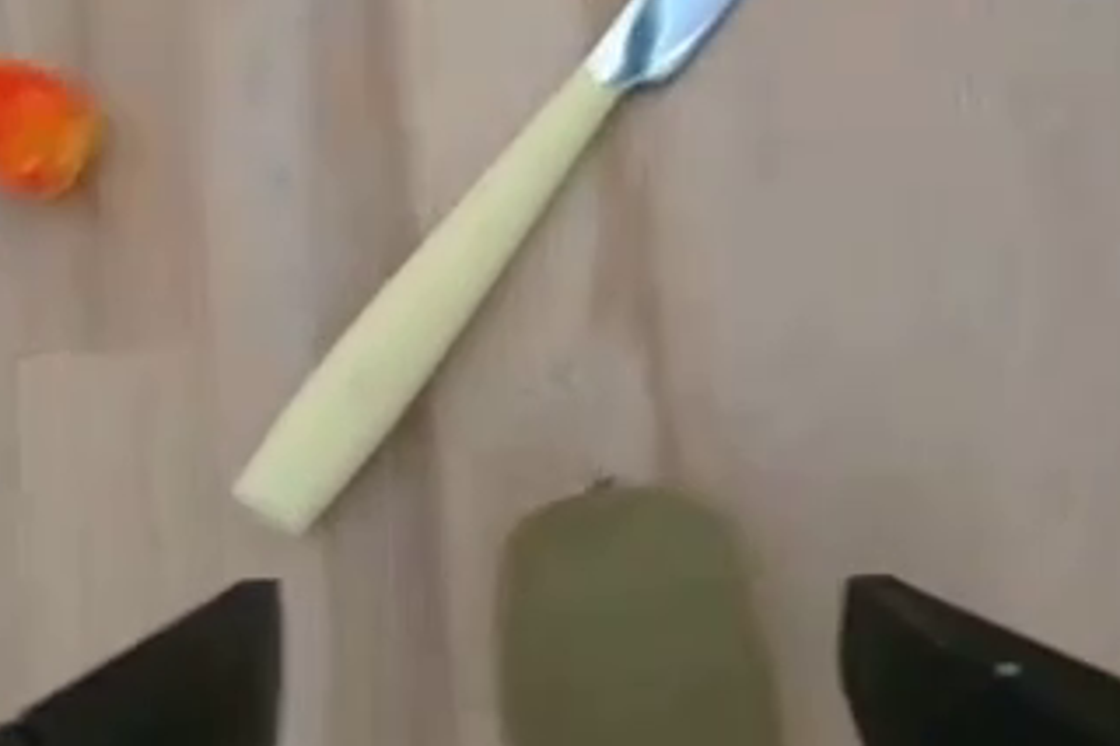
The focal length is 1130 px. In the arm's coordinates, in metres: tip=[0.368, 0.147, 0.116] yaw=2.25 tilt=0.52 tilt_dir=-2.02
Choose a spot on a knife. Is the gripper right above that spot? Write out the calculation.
Knife: at (516, 194)
Going straight down, the gripper lands at: (625, 597)
Offset right in the image: about -0.022 m
Offset up in the image: about 0.077 m
Image right, in the arm's axes = (cos(yaw), sin(yaw)) = (cos(2.25), sin(2.25)) = (-0.628, 0.778)
Image up, in the arm's axes = (-sin(yaw), cos(yaw)) = (-0.778, -0.628)
Move = offset right * image right + offset up * image up = -0.022 * (-0.628, 0.778) + 0.077 * (-0.778, -0.628) = (-0.046, -0.065) m
New position = tip + move = (0.368, 0.147) + (-0.046, -0.065) = (0.322, 0.082) m
Distance to move = sqrt((-0.046)^2 + (-0.065)^2) = 0.080 m
Lined up (within 0.02 m)? 0.080 >= 0.02, so no
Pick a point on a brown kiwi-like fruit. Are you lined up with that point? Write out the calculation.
Brown kiwi-like fruit: at (638, 684)
Going straight down, the gripper lands at: (625, 597)
Offset right in the image: about 0.002 m
Offset up in the image: about -0.013 m
Image right, in the arm's axes = (cos(yaw), sin(yaw)) = (cos(2.25), sin(2.25)) = (-0.628, 0.778)
Image up, in the arm's axes = (-sin(yaw), cos(yaw)) = (-0.778, -0.628)
Move = offset right * image right + offset up * image up = 0.002 * (-0.628, 0.778) + (-0.013) * (-0.778, -0.628) = (0.009, 0.010) m
New position = tip + move = (0.368, 0.147) + (0.009, 0.010) = (0.377, 0.157) m
Distance to move = sqrt(0.009^2 + 0.010^2) = 0.013 m
Lined up (within 0.02 m)? 0.013 < 0.02, so yes
